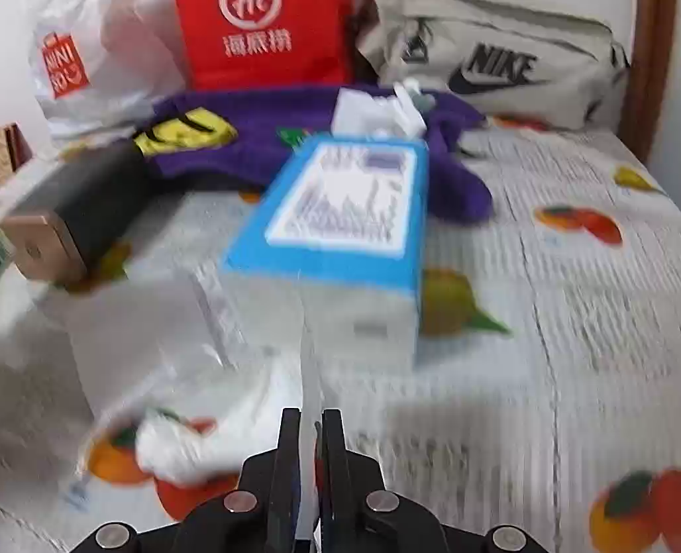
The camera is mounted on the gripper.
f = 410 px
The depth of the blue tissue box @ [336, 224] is 19.4 centimetres.
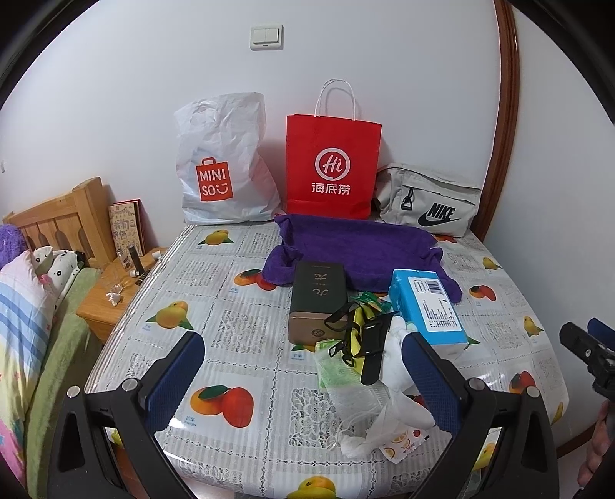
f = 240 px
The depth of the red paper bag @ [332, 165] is 53.7 centimetres.
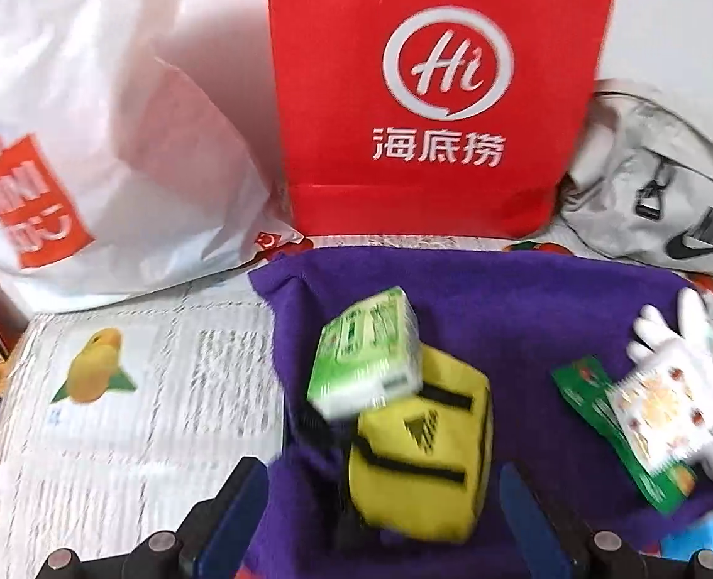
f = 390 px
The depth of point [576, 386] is 22.4 centimetres.
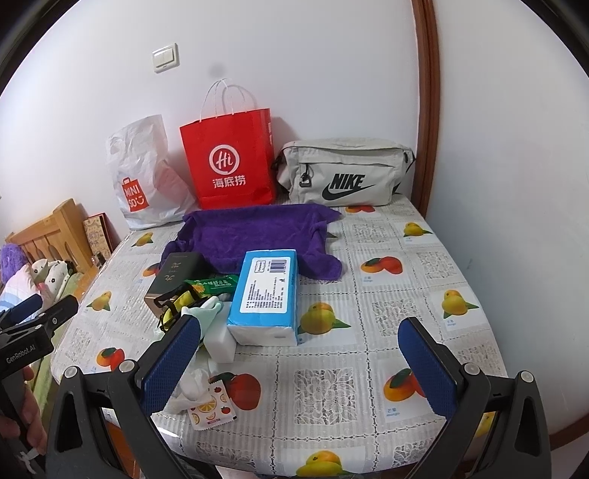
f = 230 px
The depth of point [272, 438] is 20.2 centimetres.
